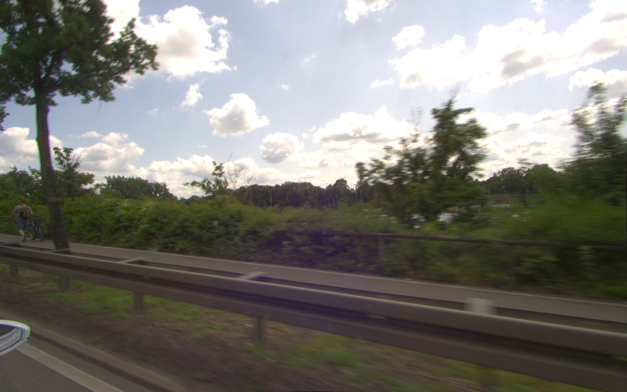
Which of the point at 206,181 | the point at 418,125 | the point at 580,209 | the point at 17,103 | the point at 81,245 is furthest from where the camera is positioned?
the point at 206,181

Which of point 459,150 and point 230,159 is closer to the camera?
point 459,150

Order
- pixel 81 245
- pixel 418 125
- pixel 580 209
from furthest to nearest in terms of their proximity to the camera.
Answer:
pixel 81 245 → pixel 418 125 → pixel 580 209

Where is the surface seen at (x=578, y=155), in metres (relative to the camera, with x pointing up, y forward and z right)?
(1.00, 7.14, 5.88)

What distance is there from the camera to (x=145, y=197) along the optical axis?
12550 mm

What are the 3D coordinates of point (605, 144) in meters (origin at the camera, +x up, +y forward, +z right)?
(1.24, 7.14, 6.49)

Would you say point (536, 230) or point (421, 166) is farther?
point (421, 166)

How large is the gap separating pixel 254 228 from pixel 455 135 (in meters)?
5.58

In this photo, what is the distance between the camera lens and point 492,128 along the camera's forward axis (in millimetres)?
7318

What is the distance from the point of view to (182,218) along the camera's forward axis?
9744mm

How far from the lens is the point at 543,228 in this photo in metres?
5.53

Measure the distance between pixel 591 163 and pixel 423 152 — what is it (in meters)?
3.43

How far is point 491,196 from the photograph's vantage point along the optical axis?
8094 mm

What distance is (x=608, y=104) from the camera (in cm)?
767

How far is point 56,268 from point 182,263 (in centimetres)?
345

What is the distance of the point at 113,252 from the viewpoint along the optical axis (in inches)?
385

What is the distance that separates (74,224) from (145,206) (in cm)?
372

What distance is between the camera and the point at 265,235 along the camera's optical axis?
796 cm

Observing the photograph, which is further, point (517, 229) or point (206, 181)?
point (206, 181)

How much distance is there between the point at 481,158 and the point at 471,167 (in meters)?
0.35

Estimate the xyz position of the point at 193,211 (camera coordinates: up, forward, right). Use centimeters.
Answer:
(-27, 960, -359)

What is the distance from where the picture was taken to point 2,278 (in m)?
5.87

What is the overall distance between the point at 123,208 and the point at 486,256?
1170 cm
